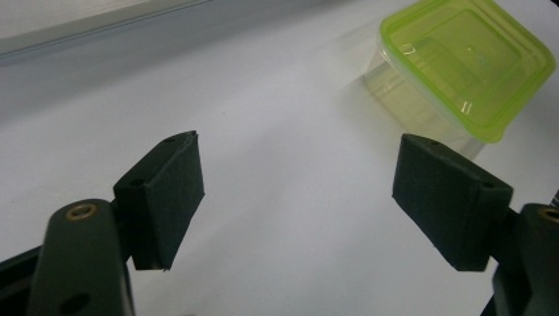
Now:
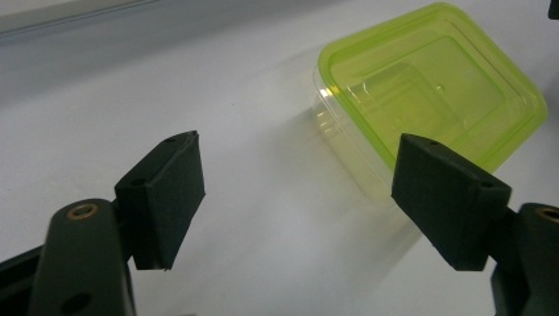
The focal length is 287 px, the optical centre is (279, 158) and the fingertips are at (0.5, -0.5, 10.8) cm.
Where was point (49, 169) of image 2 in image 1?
[50, 180]
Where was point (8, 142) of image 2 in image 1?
[10, 157]
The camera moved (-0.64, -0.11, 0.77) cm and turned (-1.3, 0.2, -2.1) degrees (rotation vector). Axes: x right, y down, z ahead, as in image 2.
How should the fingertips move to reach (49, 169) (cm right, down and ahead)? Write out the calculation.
Same point in image 1: (50, 180)
Lens distortion: small
Without the rotation = (50, 180) rotated by (1.3, -0.2, 2.1) degrees = (48, 165)
Shift in y = 165 − 169 = -4 px, too small to triangulate
Depth ≈ 14.5 cm
Right of the camera ≈ -11.8 cm
Down from the camera ≈ 0.6 cm
From the fingertips = (right, down, depth) − fingertips = (-11.8, 0.6, 14.5) − (0.5, -0.5, 10.8) = (-12.3, 1.1, 3.7) cm
If I closed now, would that point be between the fingertips? no
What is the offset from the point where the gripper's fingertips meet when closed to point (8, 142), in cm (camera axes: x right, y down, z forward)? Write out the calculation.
Same point in image 1: (10, 157)
Lens distortion: small
Without the rotation = (10, 157) rotated by (1.3, -0.2, 2.1) degrees = (8, 141)
Shift in y = 141 − 142 = -1 px, too small to triangulate
Depth ≈ 14.5 cm
Right of the camera = (x − centre x) × depth ÷ focal length = (8 − 279) × 14.5 ÷ 287 = -13.7 cm
Down from the camera = (y − centre y) × depth ÷ focal length = (142 − 158) × 14.5 ÷ 287 = -0.8 cm
From the fingertips = (right, down, depth) − fingertips = (-13.7, -0.8, 14.5) − (0.5, -0.5, 10.8) = (-14.2, -0.3, 3.7) cm
If I closed now, would that point be between the fingertips? no
